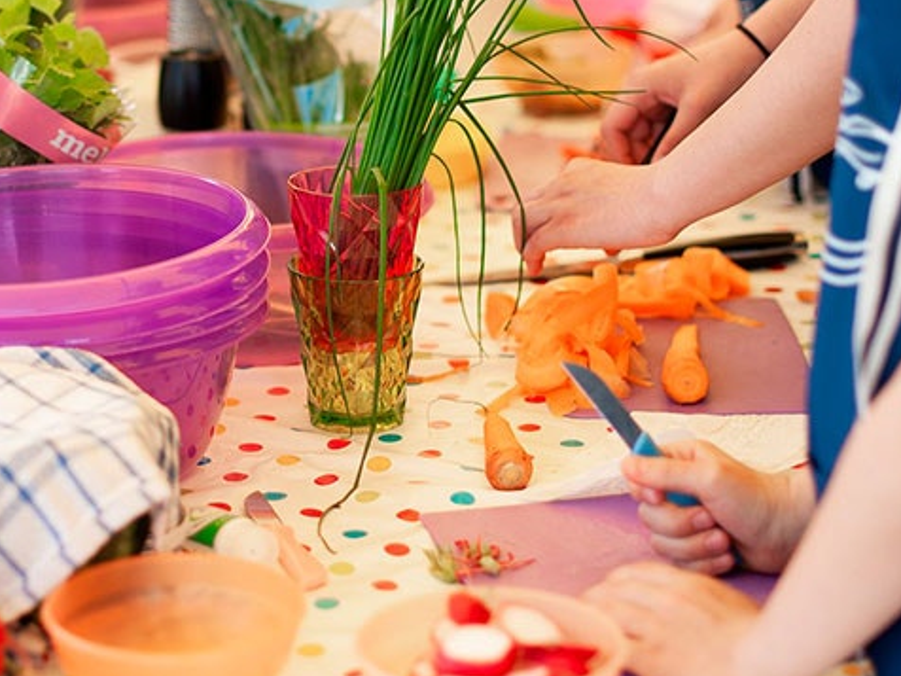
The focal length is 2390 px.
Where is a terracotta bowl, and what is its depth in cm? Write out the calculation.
Pixel: (175, 637)
Endpoints: (53, 640), (294, 633)
Apparent size = √((294 - 53)² + (640 - 633)²) = 241 px
Actual size ≈ 12.8 cm
Depth = focal length × actual size / apparent size = 2390 × 12.8 / 241 = 126.9 cm
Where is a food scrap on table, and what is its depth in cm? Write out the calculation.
Pixel: (472, 561)
Endpoints: (426, 559), (530, 559)
Apparent size = 530 - 426 = 104 px
Actual size ≈ 6.1 cm
Depth = focal length × actual size / apparent size = 2390 × 6.1 / 104 = 140.2 cm
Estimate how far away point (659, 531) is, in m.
1.410
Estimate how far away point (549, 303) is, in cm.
172.9
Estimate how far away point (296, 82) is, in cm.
208.5
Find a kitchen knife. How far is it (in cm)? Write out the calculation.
Pixel: (731, 247)
Endpoints: (440, 281), (807, 243)
Apparent size = √((807 - 440)² + (281 - 243)²) = 369 px
Actual size ≈ 30.4 cm
Depth = focal length × actual size / apparent size = 2390 × 30.4 / 369 = 196.9 cm
